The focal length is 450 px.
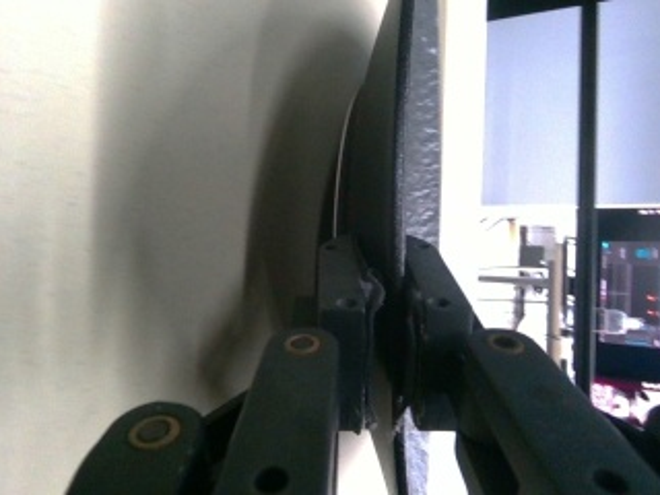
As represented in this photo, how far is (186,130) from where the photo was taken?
0.116 metres

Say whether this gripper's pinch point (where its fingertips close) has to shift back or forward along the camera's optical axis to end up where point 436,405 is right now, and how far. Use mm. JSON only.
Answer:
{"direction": "back", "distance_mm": 31}

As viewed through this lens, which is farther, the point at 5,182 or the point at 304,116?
the point at 304,116

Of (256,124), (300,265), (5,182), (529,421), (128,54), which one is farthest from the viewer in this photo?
(300,265)

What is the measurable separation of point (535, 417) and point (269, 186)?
114 millimetres

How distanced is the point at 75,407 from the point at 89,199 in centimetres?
4.3

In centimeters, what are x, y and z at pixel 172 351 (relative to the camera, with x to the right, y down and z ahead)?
(-4.1, 2.7, 11.6)

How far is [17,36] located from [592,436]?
0.106 meters

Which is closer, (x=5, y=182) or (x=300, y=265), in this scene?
(x=5, y=182)

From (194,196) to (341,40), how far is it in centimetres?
11.0

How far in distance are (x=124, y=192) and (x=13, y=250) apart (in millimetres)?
26

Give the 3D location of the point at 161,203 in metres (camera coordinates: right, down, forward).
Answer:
(-0.041, -0.011, 0.109)

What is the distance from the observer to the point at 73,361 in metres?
0.091

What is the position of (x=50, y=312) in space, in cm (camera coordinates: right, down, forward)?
(-5.3, 1.2, 8.5)

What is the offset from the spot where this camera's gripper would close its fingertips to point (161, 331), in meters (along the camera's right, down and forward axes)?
(-0.052, 0.012, 0.000)

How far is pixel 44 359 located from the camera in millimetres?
86

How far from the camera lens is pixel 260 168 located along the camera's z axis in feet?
0.480

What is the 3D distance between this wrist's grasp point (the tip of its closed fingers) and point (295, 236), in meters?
0.061

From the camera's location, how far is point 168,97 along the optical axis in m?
0.109

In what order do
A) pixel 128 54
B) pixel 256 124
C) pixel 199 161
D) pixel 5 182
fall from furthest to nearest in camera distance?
pixel 256 124 > pixel 199 161 > pixel 128 54 > pixel 5 182

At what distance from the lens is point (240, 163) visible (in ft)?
0.449

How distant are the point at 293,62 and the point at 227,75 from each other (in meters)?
0.038

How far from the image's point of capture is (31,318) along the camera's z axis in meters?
0.082

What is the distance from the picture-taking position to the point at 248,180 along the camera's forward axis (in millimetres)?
141

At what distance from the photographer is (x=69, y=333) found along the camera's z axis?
0.089 m

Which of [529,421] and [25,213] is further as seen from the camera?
[25,213]

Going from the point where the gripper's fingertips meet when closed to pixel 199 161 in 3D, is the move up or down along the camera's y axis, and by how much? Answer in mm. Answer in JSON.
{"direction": "up", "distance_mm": 31}
